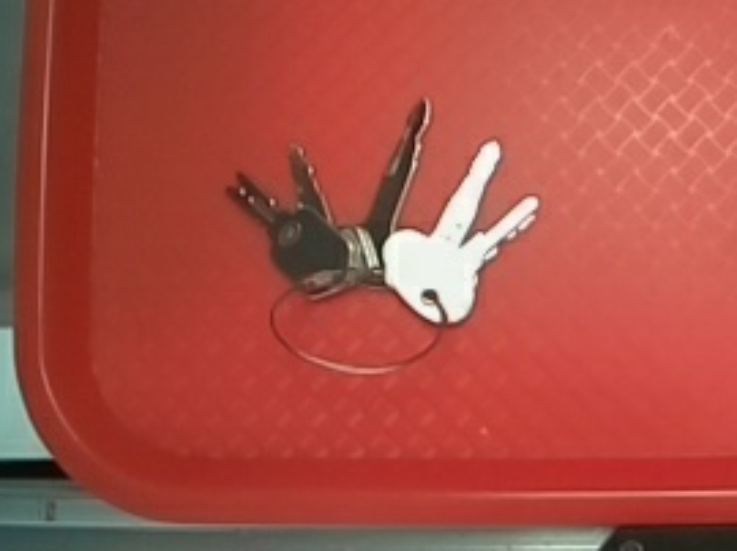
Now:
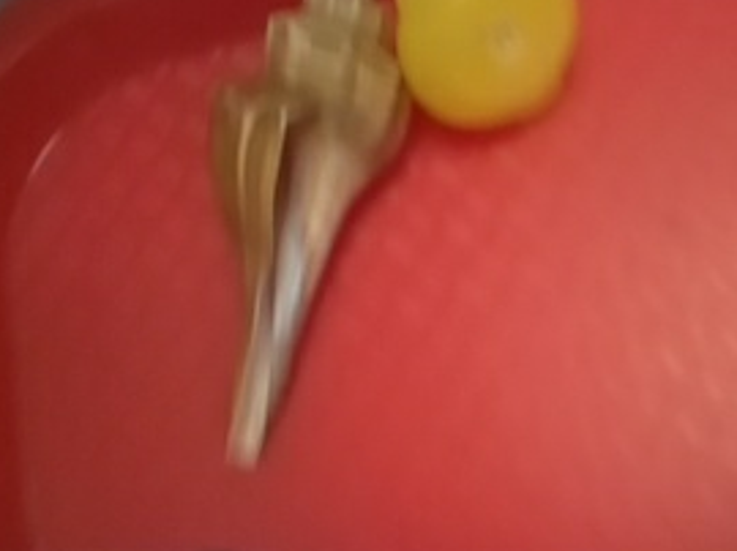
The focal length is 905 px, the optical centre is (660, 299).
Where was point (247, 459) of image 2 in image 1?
out of view
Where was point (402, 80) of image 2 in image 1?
out of view
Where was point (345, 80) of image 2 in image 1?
out of view
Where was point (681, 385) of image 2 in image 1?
out of view
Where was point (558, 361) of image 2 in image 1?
out of view
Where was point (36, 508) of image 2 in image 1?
out of view
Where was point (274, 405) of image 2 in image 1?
out of view
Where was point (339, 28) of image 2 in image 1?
out of view
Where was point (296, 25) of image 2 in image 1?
out of view
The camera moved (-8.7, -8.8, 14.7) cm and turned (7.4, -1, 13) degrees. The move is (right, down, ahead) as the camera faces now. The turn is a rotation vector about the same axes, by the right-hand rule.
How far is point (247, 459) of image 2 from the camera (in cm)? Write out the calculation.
Same point in image 1: out of view, so can't triangulate
Depth ≈ 15.6 cm
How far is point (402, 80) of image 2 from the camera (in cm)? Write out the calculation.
Same point in image 1: out of view, so can't triangulate
Depth ≈ 15.9 cm
